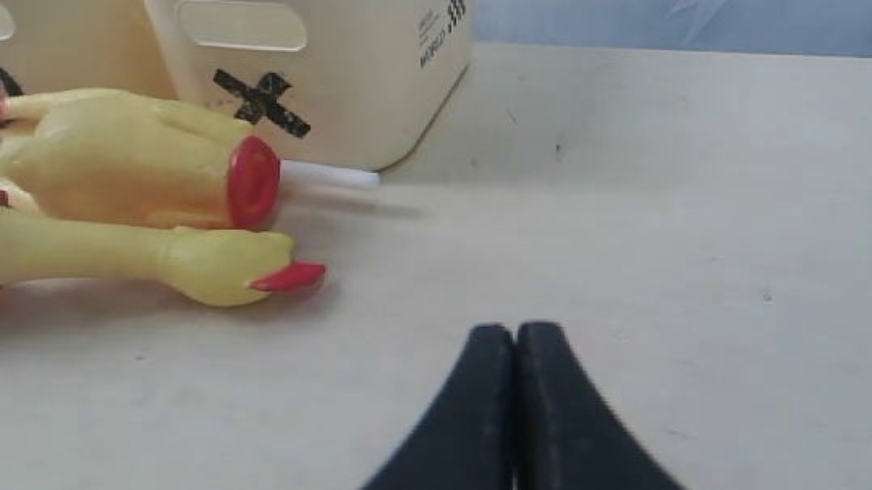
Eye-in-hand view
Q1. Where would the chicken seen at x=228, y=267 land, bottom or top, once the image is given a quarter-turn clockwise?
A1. top

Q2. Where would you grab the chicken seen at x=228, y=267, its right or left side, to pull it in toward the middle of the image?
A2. right

